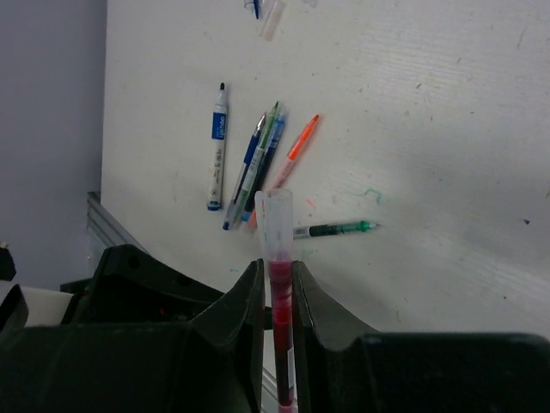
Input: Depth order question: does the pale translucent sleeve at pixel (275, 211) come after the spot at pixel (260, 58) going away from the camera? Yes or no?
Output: No
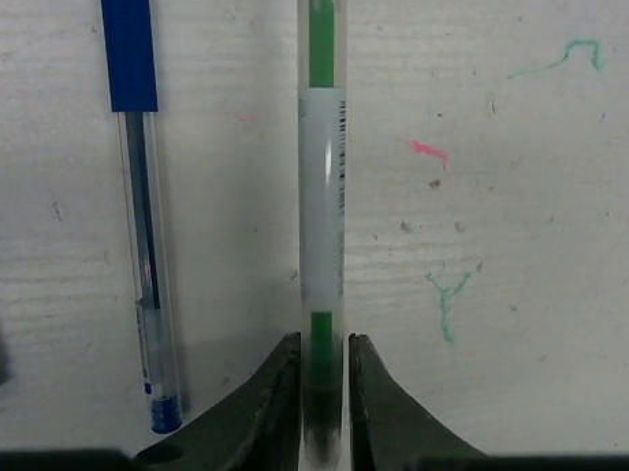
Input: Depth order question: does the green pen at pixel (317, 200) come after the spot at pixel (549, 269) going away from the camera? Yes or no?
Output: No
